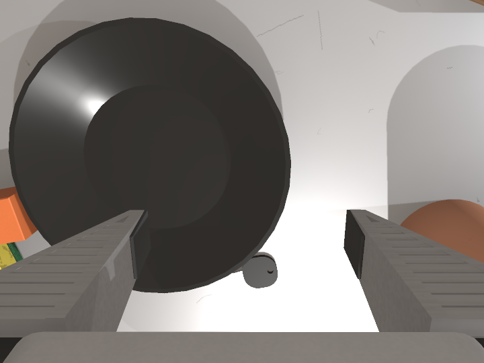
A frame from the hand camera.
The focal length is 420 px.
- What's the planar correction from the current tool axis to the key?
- Approximately 0.006m to the right and 0.094m down.
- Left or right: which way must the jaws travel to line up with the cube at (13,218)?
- Easy: left.
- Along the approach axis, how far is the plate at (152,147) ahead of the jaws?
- Roughly 0.131m.
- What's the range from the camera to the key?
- The camera is 0.284m from the key.
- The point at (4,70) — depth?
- Depth: 0.254m.
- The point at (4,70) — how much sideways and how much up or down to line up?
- 0.145m to the left and 0.037m up.
